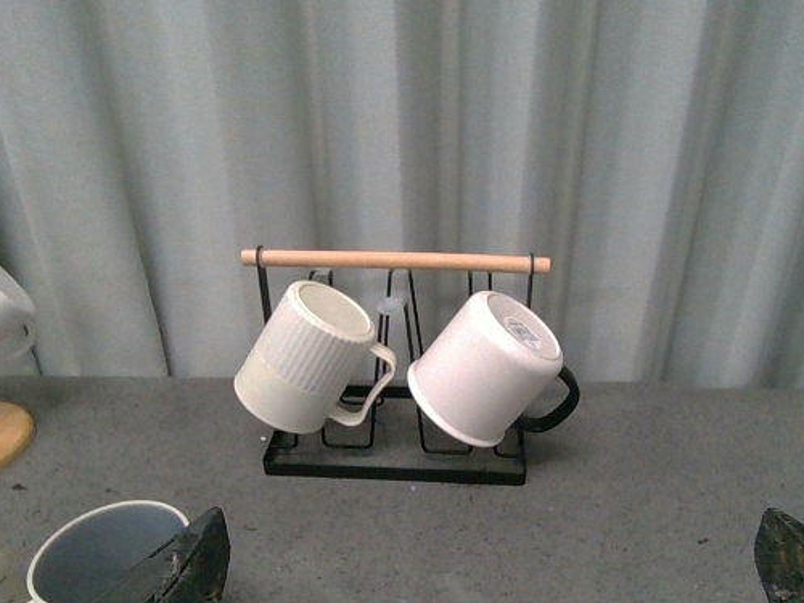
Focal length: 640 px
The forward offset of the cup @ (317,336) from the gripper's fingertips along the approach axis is 13 inches.
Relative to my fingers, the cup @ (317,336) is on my left.
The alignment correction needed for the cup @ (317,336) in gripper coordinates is 3 inches to the left and 5 inches down.
